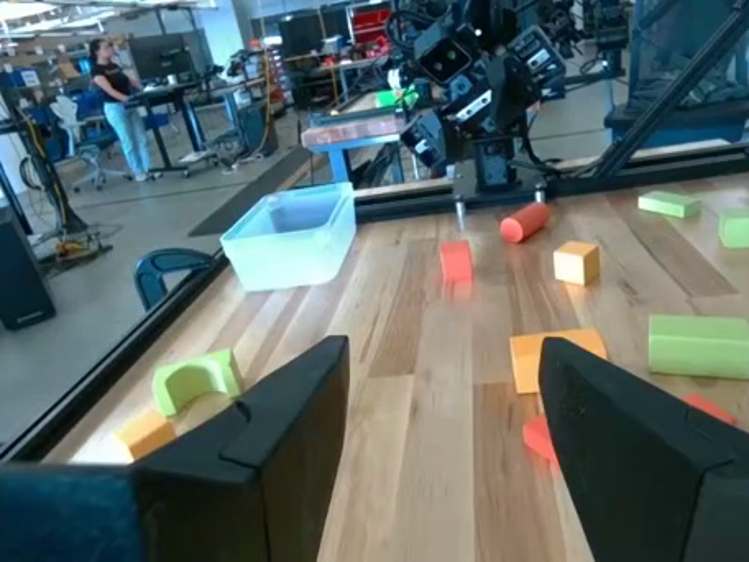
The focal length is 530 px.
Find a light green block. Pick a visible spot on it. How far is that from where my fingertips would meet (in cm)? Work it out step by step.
Where the fingertips would meet: pixel (455, 364), depth: about 11.0 cm
Light green block: pixel (700, 345), depth: about 33.8 cm
Forward = object depth - fingertip depth = 33.8 - 11.0 = 22.8 cm
Right of the fingertips: about 17.8 cm
Down from the fingertips: about 2.9 cm
Straight-line distance = sqrt(forward^2 + right^2 + down^2) = sqrt(22.8^2 + 17.8^2 + 2.9^2) = 29.1 cm
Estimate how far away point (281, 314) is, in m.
0.543
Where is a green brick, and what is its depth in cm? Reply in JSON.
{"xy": [739, 219], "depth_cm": 49.2}
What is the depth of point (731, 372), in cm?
33.7
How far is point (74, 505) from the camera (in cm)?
3.5
